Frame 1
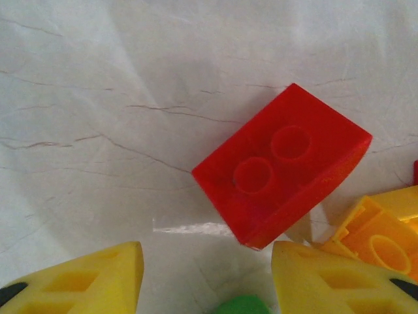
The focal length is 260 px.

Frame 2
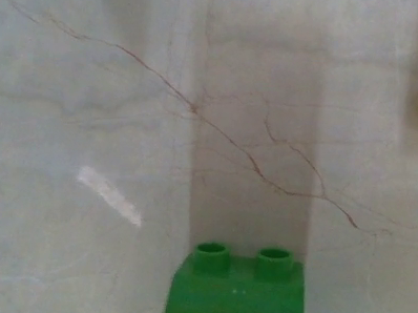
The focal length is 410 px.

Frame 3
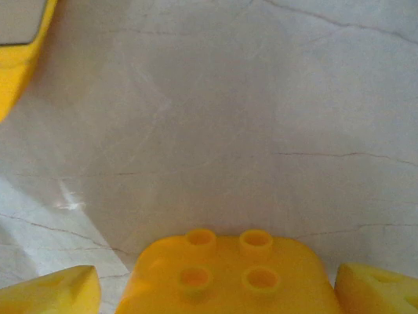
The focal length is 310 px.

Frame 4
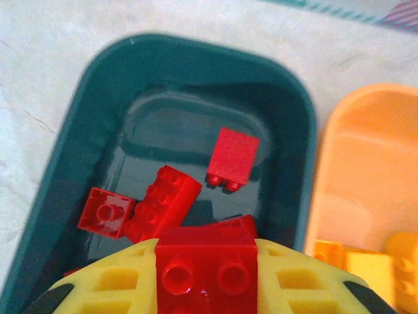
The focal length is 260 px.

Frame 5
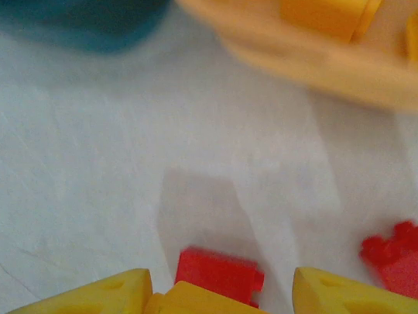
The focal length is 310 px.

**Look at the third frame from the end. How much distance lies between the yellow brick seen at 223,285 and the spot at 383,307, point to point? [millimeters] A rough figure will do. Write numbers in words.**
Thirty-six millimetres

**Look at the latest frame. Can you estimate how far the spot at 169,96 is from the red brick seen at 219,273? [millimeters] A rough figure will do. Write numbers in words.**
One hundred millimetres

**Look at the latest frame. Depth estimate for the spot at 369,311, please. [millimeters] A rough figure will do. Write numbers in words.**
Sixty-eight millimetres

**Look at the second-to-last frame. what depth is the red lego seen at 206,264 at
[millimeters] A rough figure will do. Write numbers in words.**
Sixty-six millimetres

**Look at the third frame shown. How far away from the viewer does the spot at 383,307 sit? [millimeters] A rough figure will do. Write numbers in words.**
Sixty-seven millimetres

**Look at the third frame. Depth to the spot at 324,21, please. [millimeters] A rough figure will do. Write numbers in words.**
Seventy-four millimetres

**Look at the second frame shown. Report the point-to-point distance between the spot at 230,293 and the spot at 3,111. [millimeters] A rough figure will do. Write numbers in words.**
Eighty millimetres

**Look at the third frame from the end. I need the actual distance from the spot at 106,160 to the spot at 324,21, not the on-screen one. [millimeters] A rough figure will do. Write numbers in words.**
Sixty-eight millimetres

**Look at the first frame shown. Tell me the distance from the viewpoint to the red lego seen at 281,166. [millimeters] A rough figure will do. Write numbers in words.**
Seventy-six millimetres

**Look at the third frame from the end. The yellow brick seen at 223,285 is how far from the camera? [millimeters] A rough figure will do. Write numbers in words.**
Seventy-four millimetres

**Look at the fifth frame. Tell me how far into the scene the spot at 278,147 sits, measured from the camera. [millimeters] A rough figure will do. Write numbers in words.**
One hundred sixty millimetres

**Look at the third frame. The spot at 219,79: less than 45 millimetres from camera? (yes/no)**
No

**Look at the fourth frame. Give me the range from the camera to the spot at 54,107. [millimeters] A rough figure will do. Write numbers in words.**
Two hundred thirty-five millimetres

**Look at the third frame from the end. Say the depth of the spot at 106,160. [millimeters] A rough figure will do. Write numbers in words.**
Ninety millimetres

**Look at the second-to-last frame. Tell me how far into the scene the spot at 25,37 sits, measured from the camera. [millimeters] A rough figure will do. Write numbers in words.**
Two hundred forty-seven millimetres

